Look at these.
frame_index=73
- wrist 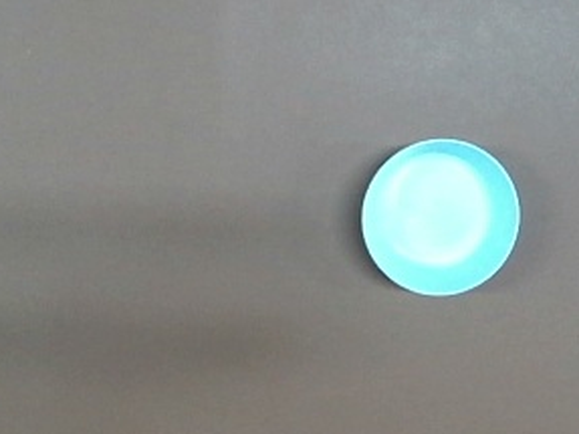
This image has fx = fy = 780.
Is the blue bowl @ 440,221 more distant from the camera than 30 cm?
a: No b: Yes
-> b
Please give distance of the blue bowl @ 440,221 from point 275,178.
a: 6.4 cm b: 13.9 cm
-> b
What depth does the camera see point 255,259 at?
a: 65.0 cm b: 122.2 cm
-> a
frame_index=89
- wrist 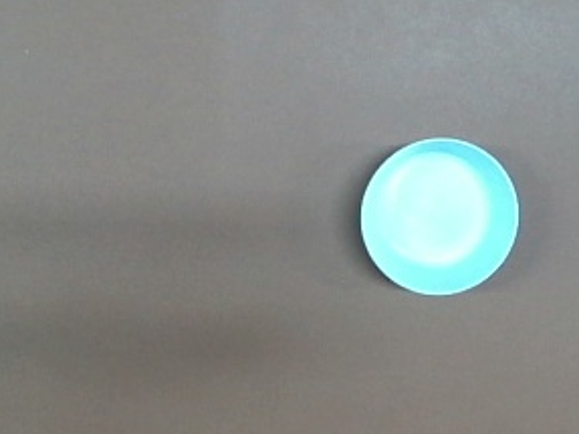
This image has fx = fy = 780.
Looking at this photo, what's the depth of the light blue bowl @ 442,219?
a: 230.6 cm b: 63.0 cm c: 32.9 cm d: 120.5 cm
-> b
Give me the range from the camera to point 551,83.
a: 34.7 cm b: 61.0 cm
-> b
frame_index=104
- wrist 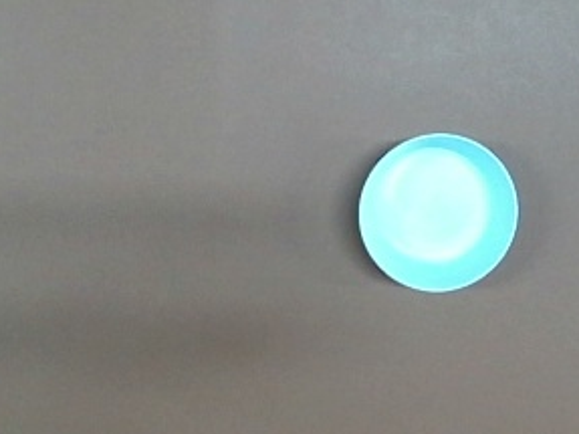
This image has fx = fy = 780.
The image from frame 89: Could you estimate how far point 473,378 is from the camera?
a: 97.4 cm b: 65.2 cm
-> b
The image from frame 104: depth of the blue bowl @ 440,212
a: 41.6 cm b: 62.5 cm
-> b
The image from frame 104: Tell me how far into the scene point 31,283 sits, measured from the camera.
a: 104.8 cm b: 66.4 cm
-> b
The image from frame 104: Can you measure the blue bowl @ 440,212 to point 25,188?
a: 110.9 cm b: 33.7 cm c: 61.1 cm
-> b
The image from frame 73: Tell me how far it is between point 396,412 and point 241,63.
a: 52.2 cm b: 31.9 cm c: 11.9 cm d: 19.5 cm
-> b
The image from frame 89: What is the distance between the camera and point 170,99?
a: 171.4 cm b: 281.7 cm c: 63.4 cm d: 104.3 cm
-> c
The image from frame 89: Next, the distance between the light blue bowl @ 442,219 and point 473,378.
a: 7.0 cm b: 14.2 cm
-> b
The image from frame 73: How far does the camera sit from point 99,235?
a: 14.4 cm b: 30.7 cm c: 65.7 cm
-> c
